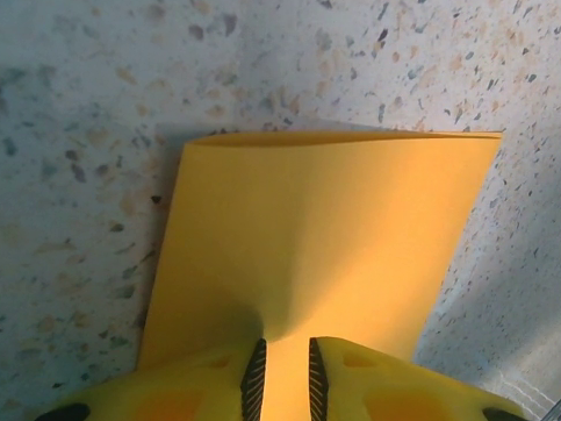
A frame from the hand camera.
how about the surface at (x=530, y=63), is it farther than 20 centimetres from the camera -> no
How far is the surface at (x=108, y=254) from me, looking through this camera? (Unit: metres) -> 0.062 metres
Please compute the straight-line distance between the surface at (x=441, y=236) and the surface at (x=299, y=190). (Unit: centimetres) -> 6.3 centimetres
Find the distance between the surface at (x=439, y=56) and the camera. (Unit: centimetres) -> 8.8 centimetres
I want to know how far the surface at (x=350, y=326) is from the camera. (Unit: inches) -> 4.6 inches
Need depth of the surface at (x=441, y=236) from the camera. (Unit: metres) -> 0.126 metres
